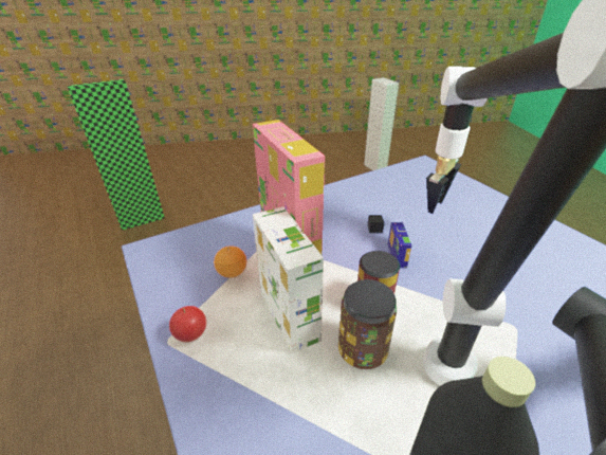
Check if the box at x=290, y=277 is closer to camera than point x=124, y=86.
yes
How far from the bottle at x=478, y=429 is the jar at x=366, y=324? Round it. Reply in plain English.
~0.27 m
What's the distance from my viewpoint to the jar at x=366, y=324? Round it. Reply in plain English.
Looks like 0.53 m.
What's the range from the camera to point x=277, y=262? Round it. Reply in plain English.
0.55 m.
